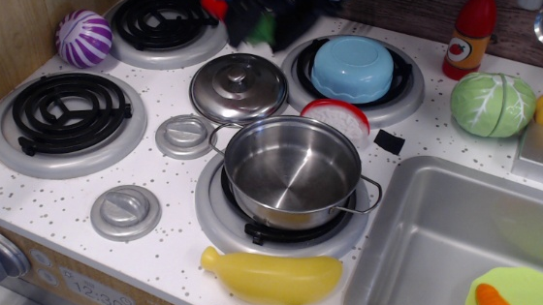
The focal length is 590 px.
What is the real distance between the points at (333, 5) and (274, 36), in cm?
4.9
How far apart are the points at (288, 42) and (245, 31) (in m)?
0.040
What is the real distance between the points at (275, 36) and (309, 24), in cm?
3.4
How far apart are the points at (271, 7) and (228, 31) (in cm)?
3.9
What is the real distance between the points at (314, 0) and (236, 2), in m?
0.057
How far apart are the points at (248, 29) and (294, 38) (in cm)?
4.0
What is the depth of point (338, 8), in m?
0.425
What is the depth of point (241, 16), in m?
0.394
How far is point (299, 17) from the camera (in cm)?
41.7
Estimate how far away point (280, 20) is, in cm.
43.8
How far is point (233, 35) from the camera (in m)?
0.413
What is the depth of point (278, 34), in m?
0.440
